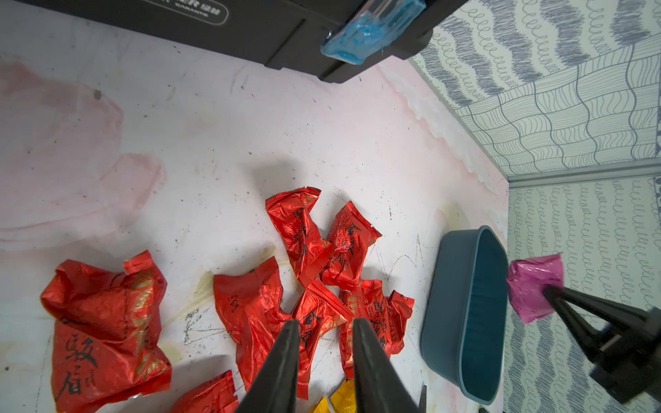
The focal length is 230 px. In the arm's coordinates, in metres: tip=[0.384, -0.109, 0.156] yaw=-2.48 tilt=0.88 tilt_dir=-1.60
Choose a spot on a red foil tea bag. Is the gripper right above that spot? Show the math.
Red foil tea bag: pixel (249, 296)
Going straight down, the gripper lands at: (239, 289)
Offset right in the image ≈ 0.006 m
Offset up in the image ≈ -0.004 m
Image right, in the arm's axes = (cos(yaw), sin(yaw)) = (cos(-2.48), sin(-2.48)) = (-0.789, -0.614)
Image up, in the arm's axes = (-sin(yaw), cos(yaw)) = (0.614, -0.789)
Move = offset right × image right + offset up × image up = 0.006 × (-0.789, -0.614) + (-0.004) × (0.614, -0.789) = (-0.007, -0.001) m
New position = tip + move = (0.384, -0.109) + (-0.007, -0.001) = (0.377, -0.110) m
Distance to move = √((-0.007)² + (-0.001)²) = 0.007 m
Lined up (within 0.02 m)? 0.007 < 0.02, so yes
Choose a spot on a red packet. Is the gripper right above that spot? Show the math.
Red packet: pixel (311, 250)
Going straight down, the gripper lands at: (239, 289)
Offset right in the image ≈ 0.070 m
Offset up in the image ≈ 0.027 m
Image right, in the arm's axes = (cos(yaw), sin(yaw)) = (cos(-2.48), sin(-2.48)) = (-0.789, -0.614)
Image up, in the arm's axes = (-sin(yaw), cos(yaw)) = (0.614, -0.789)
Move = offset right × image right + offset up × image up = 0.070 × (-0.789, -0.614) + 0.027 × (0.614, -0.789) = (-0.039, -0.064) m
New position = tip + move = (0.384, -0.109) + (-0.039, -0.064) = (0.345, -0.173) m
Distance to move = √((-0.039)² + (-0.064)²) = 0.075 m
Lined up (within 0.02 m)? 0.075 ≥ 0.02, so no
